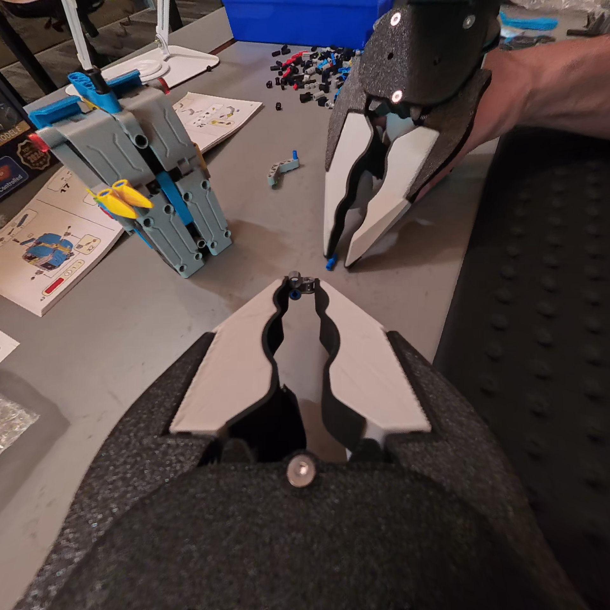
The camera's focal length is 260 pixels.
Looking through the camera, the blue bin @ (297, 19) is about 440 mm away.
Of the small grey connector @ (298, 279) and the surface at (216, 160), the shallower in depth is the small grey connector @ (298, 279).
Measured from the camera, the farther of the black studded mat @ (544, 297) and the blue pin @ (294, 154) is the blue pin.
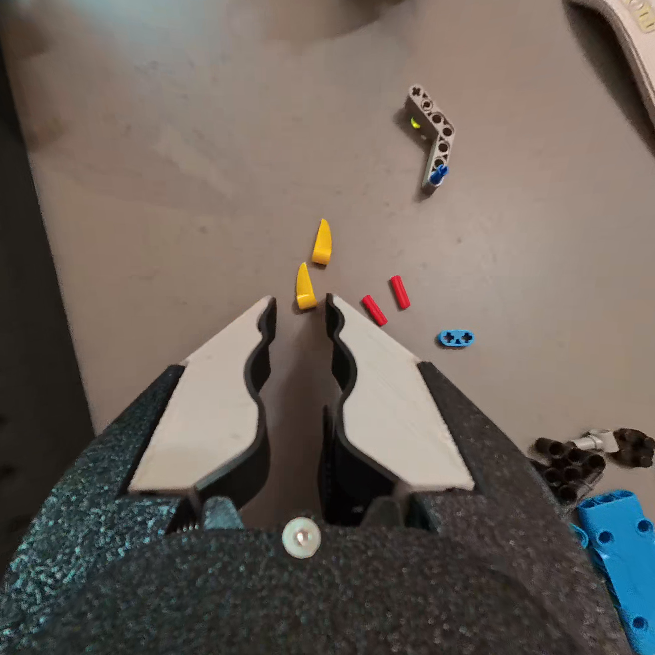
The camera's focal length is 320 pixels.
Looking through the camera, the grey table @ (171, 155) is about 166 mm away.
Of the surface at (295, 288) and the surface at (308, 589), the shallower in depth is the surface at (308, 589).
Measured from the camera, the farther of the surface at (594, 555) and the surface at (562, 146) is the surface at (562, 146).
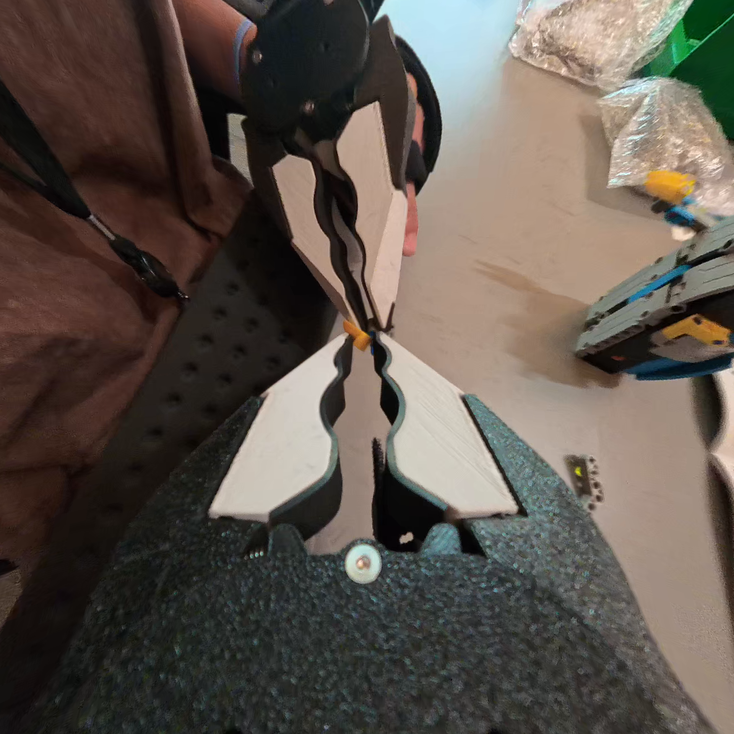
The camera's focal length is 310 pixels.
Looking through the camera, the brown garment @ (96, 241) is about 200 mm away.
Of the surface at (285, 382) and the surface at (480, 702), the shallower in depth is the surface at (480, 702).
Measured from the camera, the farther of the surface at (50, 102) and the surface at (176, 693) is the surface at (50, 102).
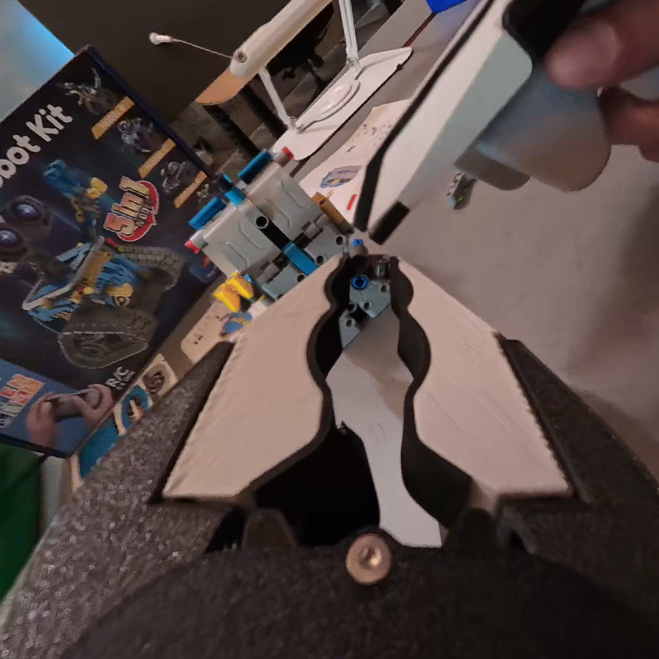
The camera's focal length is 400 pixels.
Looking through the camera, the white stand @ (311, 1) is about 421 mm away.
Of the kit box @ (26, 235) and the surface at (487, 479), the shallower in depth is the surface at (487, 479).
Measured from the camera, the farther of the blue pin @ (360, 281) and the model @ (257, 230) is the model.
